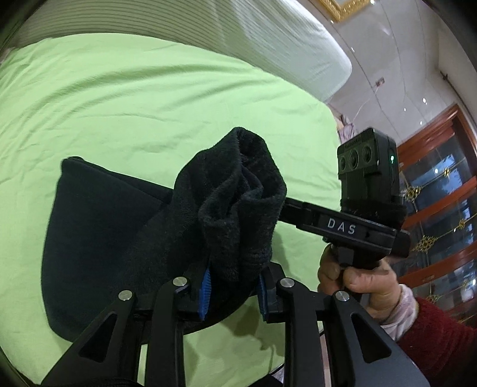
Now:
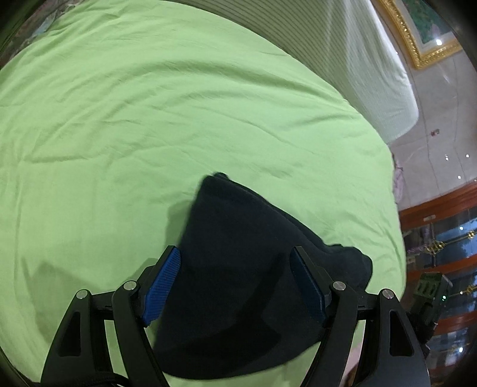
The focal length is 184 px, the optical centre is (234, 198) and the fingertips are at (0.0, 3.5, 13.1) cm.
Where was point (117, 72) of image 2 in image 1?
[26, 111]
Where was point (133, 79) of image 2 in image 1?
[36, 113]
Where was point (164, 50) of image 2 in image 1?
[57, 83]
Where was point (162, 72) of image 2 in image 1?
[55, 100]
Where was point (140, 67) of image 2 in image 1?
[40, 101]
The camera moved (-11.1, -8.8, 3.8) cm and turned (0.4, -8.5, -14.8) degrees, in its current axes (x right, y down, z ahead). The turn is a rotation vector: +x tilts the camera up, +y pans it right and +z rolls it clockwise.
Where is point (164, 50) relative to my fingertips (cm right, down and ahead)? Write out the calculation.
In image 1: (57, 83)
Lens distortion: too large to triangulate
Depth ~ 17.5 cm
Right of the camera ~ -9.5 cm
Down from the camera ~ -20.1 cm
From the fingertips = (right, down, depth) - fingertips = (-9.5, -20.1, 17.5) - (0.0, 3.5, 13.1) = (-9.5, -23.6, 4.4) cm
Between the fingers? no
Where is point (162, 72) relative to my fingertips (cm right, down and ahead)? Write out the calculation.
In image 1: (55, 100)
Lens distortion: too large to triangulate
Depth ~ 18.1 cm
Right of the camera ~ -9.2 cm
Down from the camera ~ -16.1 cm
From the fingertips = (right, down, depth) - fingertips = (-9.2, -16.1, 18.1) - (0.0, 3.5, 13.1) = (-9.2, -19.6, 5.0) cm
Between the fingers? no
